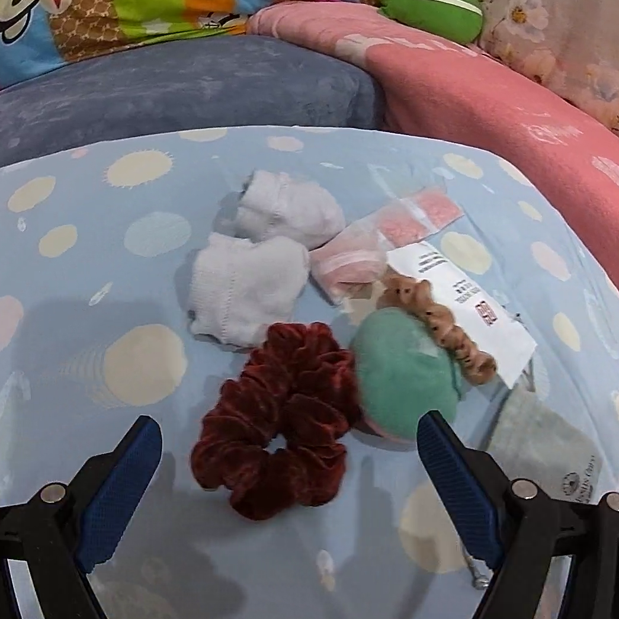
Determine the physical width of the dark red scrunchie. (Unit: meters)

0.052 m

